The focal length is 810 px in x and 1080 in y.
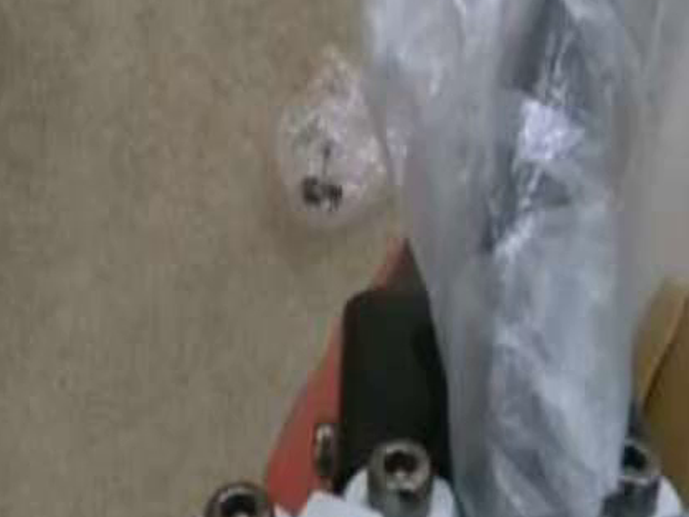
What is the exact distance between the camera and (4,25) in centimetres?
54.3

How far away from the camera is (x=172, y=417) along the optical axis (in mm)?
475

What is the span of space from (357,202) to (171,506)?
6.99 inches

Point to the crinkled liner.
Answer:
(519, 98)

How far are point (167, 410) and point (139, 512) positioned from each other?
0.155ft

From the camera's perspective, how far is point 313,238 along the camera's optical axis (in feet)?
1.780

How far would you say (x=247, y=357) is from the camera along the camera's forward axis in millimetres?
500

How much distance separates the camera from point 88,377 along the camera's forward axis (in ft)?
1.545

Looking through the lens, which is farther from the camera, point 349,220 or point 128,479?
point 349,220

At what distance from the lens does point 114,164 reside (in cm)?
52.6

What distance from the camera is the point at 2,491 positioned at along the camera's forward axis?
17.22 inches

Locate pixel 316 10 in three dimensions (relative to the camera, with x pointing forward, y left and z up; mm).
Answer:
(616, 20, 140)

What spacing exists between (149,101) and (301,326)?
15.4cm

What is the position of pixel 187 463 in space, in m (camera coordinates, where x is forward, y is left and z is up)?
(0.468, 0.089, -0.088)

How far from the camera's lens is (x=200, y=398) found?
48.4 cm

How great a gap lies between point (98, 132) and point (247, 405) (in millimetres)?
167
